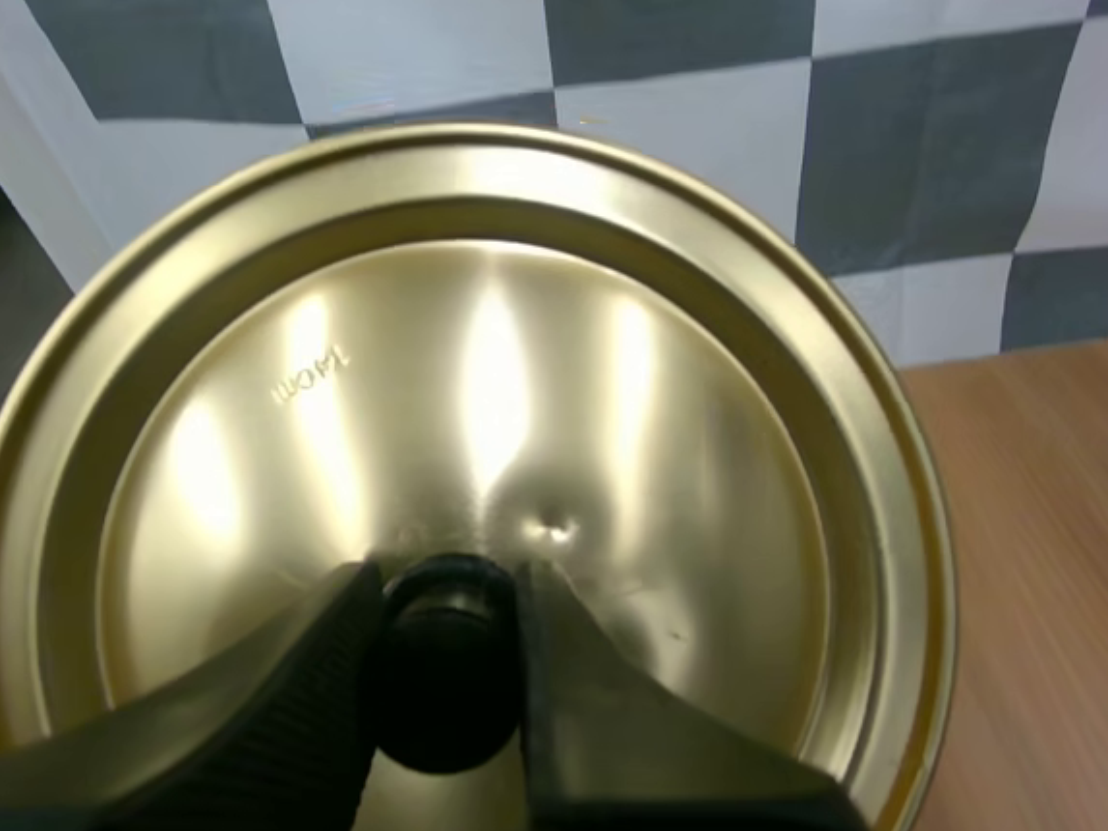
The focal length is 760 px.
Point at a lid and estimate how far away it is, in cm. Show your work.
Location: (412, 343)
Edge pixels: (3, 413), (943, 515)
Span in the image = √((943 − 3)² + (515 − 413)²) = 946 px
Actual span ≈ 17.7 cm
Depth = focal length × actual span ÷ span in the image = 760 × 17.7 ÷ 946 = 14.2 cm
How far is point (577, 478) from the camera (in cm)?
14.9
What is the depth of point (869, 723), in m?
0.139
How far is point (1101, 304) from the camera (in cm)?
55.4
